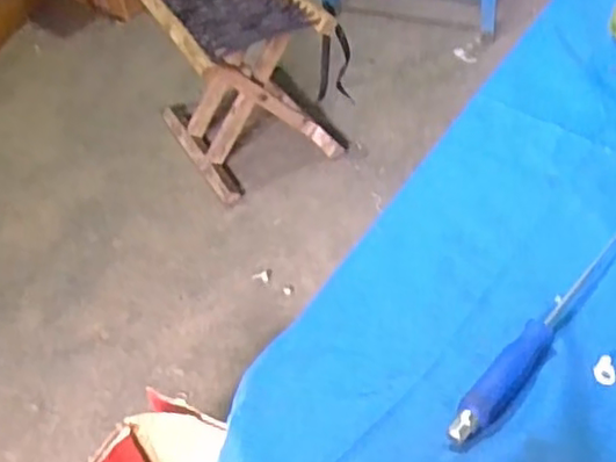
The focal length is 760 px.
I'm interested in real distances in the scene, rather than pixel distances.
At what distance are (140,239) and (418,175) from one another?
942 millimetres

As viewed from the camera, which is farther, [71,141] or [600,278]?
[71,141]

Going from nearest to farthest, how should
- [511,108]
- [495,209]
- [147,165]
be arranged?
[495,209] → [511,108] → [147,165]

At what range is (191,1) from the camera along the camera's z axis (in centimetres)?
138.5

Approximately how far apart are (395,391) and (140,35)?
5.343 feet

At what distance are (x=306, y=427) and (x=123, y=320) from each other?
920 millimetres

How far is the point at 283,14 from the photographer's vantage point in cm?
136.6

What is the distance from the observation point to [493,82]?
0.630 m

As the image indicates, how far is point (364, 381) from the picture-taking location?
0.442m

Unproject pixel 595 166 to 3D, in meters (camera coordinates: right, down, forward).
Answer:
(0.211, -0.047, 0.560)

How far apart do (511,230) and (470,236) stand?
0.028 metres

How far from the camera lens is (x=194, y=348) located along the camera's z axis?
4.078 feet

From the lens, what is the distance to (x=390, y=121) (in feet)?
5.238

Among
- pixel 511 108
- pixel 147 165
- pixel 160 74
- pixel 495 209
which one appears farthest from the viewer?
pixel 160 74

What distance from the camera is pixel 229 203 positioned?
1.469 m

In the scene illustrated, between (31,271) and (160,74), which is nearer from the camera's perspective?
(31,271)

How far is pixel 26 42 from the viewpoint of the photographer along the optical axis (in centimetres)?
195.9

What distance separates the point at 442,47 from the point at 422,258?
1.383m

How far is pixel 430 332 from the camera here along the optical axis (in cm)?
46.4

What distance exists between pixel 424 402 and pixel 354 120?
1235 millimetres

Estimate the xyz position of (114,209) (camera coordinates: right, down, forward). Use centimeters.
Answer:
(-37.4, -4.1, 148.5)

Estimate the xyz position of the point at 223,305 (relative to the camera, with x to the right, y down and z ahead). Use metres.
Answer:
(-0.145, 0.129, 1.311)
